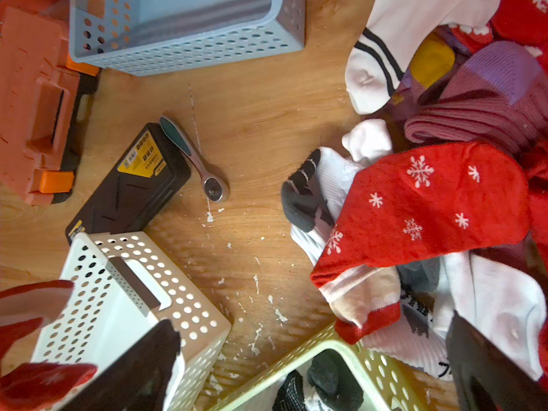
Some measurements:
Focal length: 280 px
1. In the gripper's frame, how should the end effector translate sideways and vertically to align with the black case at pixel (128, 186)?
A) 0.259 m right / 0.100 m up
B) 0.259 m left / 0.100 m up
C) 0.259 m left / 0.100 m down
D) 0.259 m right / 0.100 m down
C
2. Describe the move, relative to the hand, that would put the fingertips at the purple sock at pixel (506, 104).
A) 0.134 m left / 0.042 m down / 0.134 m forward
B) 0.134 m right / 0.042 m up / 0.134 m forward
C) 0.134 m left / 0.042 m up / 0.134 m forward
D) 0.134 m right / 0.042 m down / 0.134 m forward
B
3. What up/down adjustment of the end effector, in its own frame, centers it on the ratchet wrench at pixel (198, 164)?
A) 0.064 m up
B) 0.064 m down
B
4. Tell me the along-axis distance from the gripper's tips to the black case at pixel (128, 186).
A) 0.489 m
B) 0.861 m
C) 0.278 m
C
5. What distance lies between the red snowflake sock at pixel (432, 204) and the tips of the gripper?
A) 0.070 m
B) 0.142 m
B
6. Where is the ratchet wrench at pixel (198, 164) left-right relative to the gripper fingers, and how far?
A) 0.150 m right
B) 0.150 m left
B
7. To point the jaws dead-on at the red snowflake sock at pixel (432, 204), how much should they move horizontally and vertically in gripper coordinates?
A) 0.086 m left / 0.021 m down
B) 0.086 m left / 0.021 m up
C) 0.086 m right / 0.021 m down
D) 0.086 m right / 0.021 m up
C
